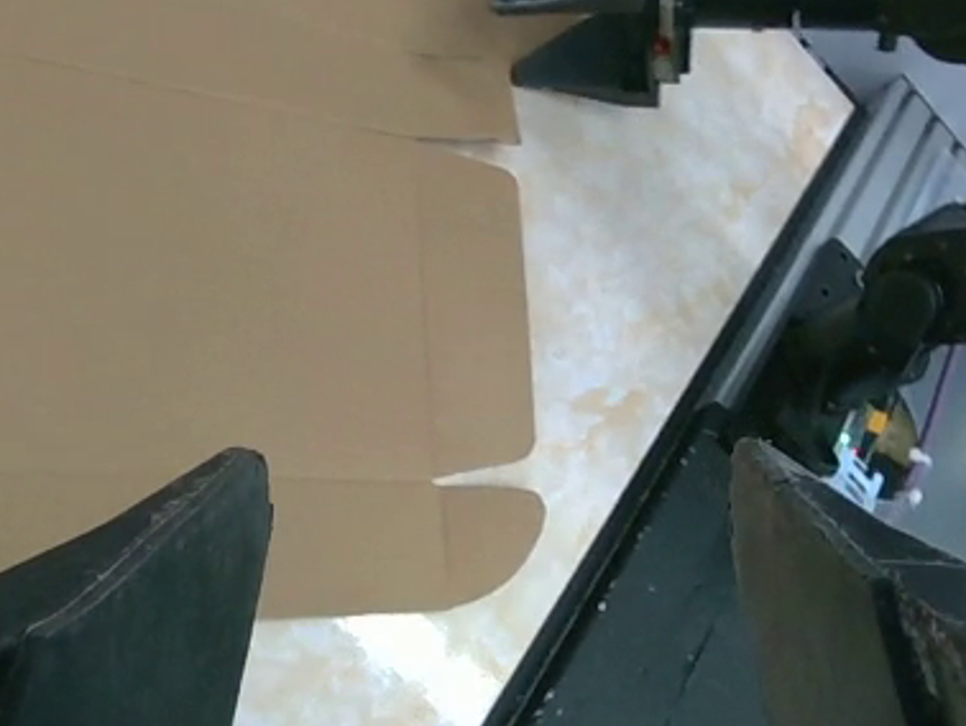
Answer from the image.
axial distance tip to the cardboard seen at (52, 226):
23 centimeters
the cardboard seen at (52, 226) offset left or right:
left by 19 centimeters
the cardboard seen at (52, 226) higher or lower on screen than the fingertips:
higher
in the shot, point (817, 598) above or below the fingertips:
below
